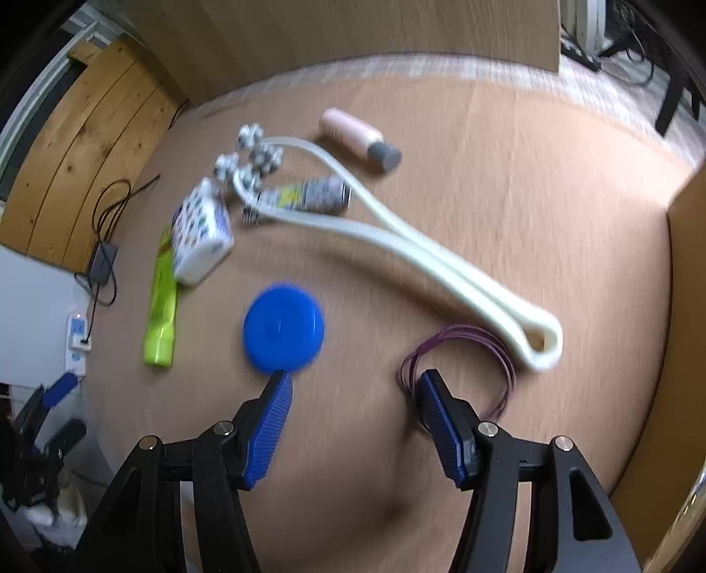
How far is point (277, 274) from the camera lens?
0.17 m

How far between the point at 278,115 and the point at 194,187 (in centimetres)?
12.0

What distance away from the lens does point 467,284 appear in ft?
0.35

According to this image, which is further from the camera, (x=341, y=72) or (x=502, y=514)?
(x=341, y=72)

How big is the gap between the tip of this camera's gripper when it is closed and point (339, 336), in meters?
0.03

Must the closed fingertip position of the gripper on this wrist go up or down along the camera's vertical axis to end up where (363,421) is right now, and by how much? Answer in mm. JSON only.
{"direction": "down", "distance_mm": 22}

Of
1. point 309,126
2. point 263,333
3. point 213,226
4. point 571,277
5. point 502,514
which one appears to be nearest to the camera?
point 502,514

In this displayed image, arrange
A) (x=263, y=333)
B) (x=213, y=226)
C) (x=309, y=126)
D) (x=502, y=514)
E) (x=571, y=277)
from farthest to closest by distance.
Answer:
(x=309, y=126)
(x=213, y=226)
(x=263, y=333)
(x=571, y=277)
(x=502, y=514)

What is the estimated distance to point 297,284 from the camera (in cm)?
16.1

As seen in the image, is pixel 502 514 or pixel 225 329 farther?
pixel 225 329

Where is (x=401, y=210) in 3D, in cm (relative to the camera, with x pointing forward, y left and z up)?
(14.6, -2.7, 5.4)

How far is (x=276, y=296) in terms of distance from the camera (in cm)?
14.9

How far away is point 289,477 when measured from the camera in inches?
5.41

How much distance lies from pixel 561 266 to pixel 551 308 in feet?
0.08

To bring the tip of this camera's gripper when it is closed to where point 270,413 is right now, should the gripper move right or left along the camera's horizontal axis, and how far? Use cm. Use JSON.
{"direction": "left", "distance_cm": 3.2}

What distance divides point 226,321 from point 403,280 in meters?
0.12

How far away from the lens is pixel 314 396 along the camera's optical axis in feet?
0.47

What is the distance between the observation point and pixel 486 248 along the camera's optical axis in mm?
125

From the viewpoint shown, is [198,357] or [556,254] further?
[198,357]

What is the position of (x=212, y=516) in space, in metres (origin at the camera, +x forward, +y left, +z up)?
(0.042, 0.032, -0.048)

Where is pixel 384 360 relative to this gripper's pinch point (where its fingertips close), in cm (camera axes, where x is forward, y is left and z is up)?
(0.4, -1.4, 0.9)

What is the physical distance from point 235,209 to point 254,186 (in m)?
0.03

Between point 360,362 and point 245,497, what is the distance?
131 millimetres

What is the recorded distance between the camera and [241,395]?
16.1 cm

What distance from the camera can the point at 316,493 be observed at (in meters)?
0.13

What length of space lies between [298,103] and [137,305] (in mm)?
283

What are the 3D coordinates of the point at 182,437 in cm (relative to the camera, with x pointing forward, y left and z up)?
(17.8, 14.6, -11.1)
